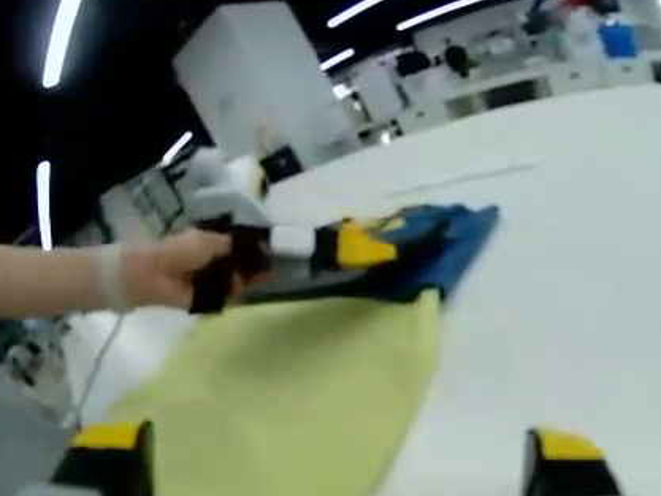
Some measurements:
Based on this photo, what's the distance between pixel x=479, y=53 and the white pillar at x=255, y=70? 161.9 inches.
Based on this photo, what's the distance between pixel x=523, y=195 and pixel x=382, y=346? 10.1 inches.
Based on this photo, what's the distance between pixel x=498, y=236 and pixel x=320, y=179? 32.7 inches.
